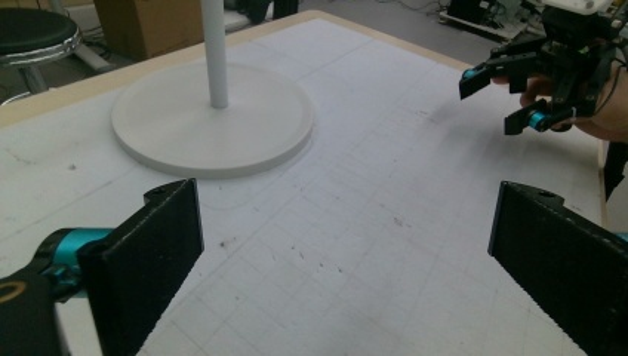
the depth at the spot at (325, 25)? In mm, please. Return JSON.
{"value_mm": 616}

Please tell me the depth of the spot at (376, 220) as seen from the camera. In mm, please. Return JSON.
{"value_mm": 280}

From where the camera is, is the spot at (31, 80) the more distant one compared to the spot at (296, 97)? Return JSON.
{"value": true}

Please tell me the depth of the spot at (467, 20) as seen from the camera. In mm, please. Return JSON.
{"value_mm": 2722}

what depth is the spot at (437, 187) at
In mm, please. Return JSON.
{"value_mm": 324}

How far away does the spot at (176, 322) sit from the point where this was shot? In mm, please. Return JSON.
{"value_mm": 197}

